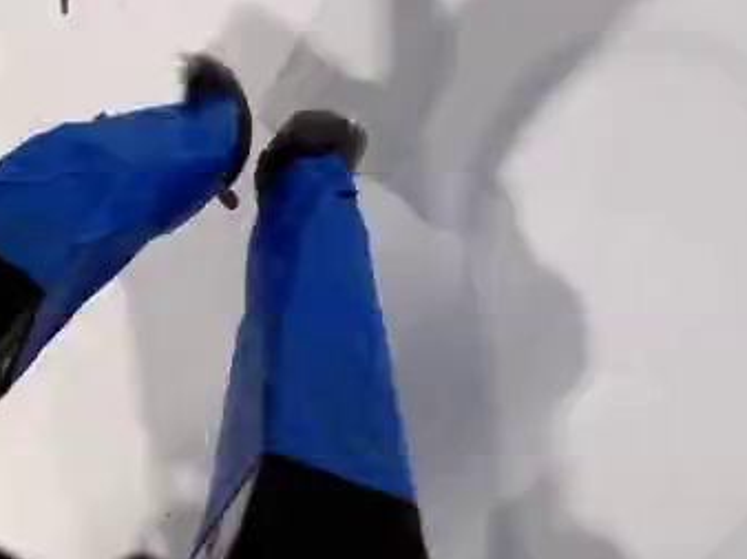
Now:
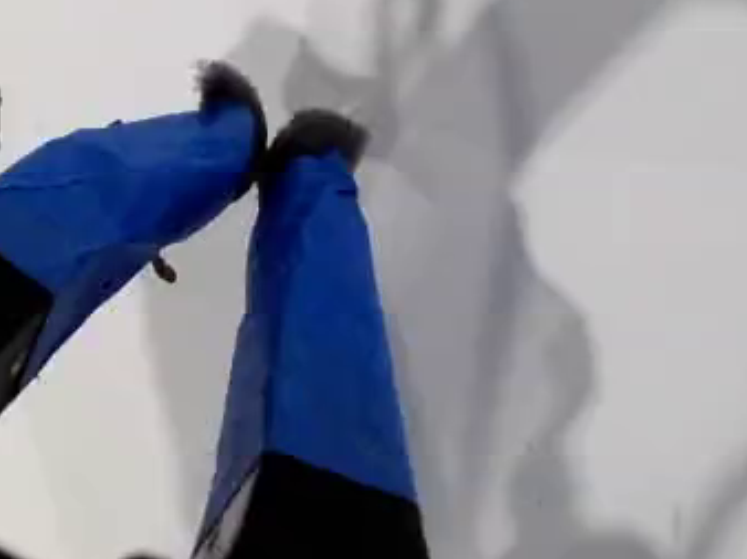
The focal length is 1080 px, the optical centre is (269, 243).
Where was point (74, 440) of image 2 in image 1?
[76, 343]
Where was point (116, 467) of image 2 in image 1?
[118, 381]
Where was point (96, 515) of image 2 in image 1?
[84, 421]
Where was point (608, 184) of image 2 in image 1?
out of view
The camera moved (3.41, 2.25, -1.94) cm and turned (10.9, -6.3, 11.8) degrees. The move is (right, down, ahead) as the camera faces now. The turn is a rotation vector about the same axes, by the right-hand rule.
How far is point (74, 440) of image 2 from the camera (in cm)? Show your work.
Same point in image 1: (76, 343)
Lens distortion: small
Without the rotation = (76, 343) rotated by (-10.9, 6.3, -11.8) degrees = (238, 579)
Shift in x = 238 - 74 = 164 px
Pixels from centre = 238 - 269 = -31 px
Depth = (focal length × move right - pixels from centre × move ahead) / shift = (1080 × 3.41 - (-31) × (-1.94)) / 164 = (3682.8 - 60.14) / 164 = 3622.66 / 164 = 22.1 cm
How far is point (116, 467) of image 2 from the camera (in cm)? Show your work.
Same point in image 1: (118, 381)
Lens distortion: small
Without the rotation = (118, 381) rotated by (-10.9, 6.3, -11.8) degrees = (287, 612)
Shift in x = 287 - 116 = 171 px
Pixels from centre = 287 - 269 = 18 px
Depth = (focal length × move right - pixels from centre × move ahead) / shift = (1080 × 3.41 - 18 × (-1.94)) / 171 = (3682.8 - (-34.92)) / 171 = 3717.72 / 171 = 21.7 cm
